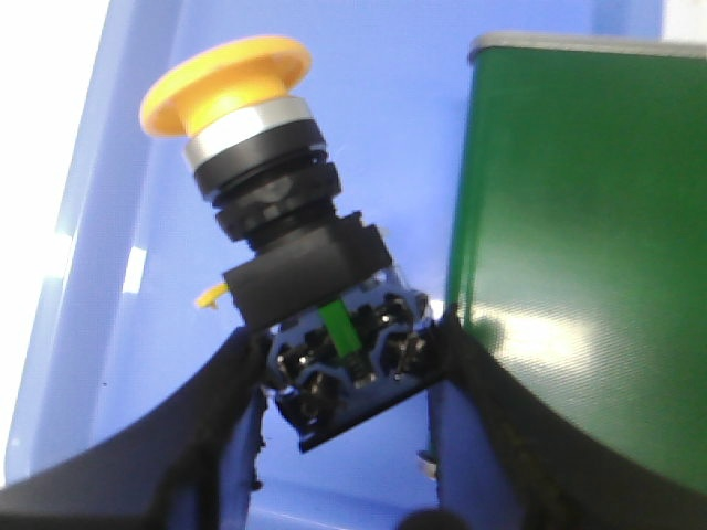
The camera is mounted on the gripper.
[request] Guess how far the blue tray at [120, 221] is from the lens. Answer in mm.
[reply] about 270 millimetres
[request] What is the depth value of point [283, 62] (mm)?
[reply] about 113 millimetres
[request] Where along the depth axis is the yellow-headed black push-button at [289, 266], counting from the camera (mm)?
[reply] about 106 millimetres
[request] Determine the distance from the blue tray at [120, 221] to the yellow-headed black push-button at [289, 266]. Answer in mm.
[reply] about 195 millimetres
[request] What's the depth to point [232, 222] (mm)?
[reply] about 109 millimetres
